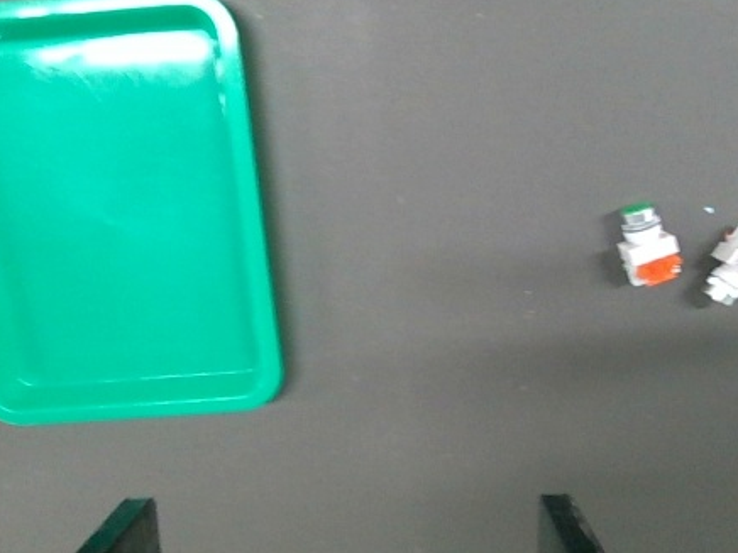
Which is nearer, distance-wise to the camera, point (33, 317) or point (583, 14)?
point (583, 14)

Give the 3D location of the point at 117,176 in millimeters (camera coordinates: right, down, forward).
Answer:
(-204, -81, 541)

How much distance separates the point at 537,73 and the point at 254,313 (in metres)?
0.29

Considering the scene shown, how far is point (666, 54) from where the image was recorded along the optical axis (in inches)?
19.58

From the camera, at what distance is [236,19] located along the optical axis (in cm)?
50.7

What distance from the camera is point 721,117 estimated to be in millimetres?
506

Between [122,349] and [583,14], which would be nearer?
[583,14]

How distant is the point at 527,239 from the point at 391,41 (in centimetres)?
19.0

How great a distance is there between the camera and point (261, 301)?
536 millimetres

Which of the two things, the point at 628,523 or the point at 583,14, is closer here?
the point at 583,14

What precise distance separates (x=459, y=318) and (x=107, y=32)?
14.14 inches

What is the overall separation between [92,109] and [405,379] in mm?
339

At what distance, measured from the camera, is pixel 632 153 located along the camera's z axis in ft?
1.70

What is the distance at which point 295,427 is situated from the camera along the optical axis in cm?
59.2

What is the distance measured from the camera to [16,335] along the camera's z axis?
580 millimetres

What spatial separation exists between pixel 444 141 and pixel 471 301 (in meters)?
0.14

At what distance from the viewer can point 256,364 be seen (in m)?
0.57

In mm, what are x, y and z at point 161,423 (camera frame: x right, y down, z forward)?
(-187, 134, 597)

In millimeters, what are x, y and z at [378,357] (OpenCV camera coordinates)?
(8, 71, 571)

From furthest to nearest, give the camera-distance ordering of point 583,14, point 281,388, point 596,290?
1. point 281,388
2. point 596,290
3. point 583,14

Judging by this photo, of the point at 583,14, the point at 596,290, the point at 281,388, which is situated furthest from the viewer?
the point at 281,388

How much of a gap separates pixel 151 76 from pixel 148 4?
0.06 m

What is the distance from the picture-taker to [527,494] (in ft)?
1.96
